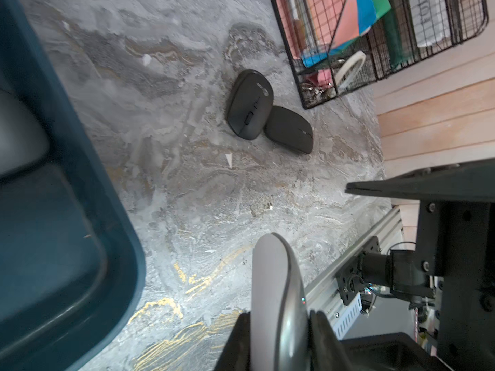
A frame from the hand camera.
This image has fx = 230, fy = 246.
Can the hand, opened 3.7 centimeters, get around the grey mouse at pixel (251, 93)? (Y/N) N.
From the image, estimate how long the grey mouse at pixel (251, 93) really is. Around 8.6 centimeters.
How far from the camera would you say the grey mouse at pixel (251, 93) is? Around 30.0 centimeters.
